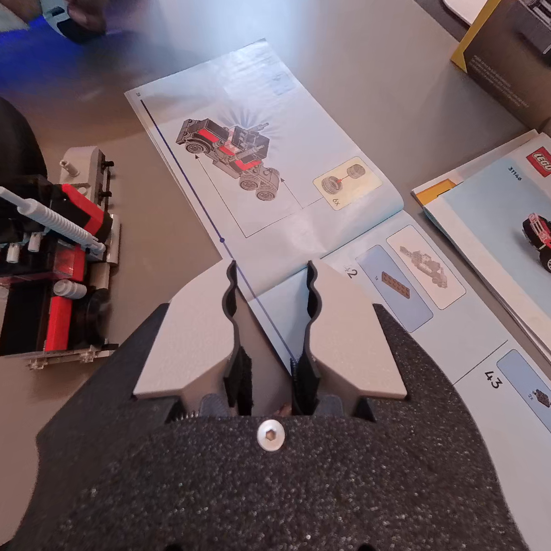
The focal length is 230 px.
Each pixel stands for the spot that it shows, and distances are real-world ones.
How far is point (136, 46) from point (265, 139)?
0.148 meters

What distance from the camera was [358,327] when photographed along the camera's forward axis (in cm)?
8.3

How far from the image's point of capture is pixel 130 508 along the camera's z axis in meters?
0.040

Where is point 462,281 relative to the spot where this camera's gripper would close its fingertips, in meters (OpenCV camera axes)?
(0.122, 0.012, 0.004)

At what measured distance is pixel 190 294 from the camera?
97mm

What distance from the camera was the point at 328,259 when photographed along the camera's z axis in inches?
5.93

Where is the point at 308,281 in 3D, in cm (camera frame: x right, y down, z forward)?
(1.8, 0.3, 12.9)

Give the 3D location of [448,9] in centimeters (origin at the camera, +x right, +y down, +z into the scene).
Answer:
(17.2, -26.4, 22.9)

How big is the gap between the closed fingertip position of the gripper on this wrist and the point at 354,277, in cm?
5.3

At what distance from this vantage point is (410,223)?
15.9 centimetres

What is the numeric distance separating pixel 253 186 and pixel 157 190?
0.066 meters

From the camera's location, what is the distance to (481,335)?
14.0 cm

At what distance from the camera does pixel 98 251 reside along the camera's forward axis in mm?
124

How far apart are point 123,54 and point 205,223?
178 mm

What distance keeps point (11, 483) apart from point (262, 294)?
0.497 feet

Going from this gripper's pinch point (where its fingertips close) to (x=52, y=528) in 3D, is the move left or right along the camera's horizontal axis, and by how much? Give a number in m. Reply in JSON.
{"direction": "left", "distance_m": 0.037}

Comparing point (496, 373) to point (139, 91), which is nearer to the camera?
point (496, 373)

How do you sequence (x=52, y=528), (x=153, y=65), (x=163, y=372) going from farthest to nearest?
1. (x=153, y=65)
2. (x=163, y=372)
3. (x=52, y=528)

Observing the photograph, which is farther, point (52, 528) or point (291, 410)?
point (291, 410)

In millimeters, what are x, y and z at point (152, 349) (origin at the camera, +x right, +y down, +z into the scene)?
(-39, 24, 73)

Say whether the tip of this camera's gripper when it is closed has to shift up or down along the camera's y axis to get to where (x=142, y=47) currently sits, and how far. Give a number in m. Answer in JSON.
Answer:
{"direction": "up", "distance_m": 0.188}

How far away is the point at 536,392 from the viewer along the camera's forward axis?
0.131 metres

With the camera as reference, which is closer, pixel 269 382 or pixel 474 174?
pixel 269 382

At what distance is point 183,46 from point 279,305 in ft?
0.790

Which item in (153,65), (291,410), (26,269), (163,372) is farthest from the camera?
(153,65)

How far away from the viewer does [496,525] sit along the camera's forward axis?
42 mm

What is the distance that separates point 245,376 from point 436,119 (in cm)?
24.3
